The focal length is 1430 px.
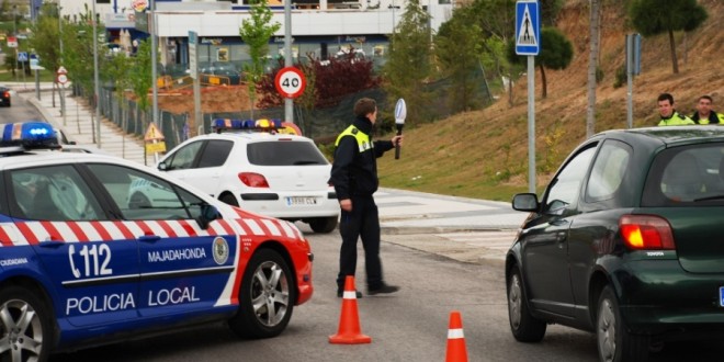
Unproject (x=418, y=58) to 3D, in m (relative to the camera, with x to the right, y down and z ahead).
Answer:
(2.03, -4.39, 51.28)

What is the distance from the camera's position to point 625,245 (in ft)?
27.5

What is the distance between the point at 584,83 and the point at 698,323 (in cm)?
3614

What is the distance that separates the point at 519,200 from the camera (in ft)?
34.3

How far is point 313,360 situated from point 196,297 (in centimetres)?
104

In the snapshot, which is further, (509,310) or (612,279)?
(509,310)

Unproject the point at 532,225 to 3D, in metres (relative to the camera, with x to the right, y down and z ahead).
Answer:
(1.26, 0.33, 10.59)

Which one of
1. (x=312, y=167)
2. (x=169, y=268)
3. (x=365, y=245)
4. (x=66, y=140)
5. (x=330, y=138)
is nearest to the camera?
(x=169, y=268)

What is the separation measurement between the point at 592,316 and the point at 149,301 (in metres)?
3.09

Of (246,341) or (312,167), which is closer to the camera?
(246,341)

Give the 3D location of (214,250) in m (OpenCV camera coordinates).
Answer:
(-1.09, 0.51, 10.55)

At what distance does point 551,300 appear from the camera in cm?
997

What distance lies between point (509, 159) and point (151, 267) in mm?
25388

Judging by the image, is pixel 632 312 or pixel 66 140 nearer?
pixel 632 312

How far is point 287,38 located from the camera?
30.5 meters

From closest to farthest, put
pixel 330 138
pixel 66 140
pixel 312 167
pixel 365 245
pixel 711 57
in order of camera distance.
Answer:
pixel 365 245 → pixel 66 140 → pixel 312 167 → pixel 711 57 → pixel 330 138

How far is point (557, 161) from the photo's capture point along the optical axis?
103 ft

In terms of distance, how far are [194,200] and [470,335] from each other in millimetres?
2381

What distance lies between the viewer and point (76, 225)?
9594mm

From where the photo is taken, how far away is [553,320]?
1007 centimetres

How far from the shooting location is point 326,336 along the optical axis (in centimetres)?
1116

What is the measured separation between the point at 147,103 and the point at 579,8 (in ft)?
67.6

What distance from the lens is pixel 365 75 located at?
196ft
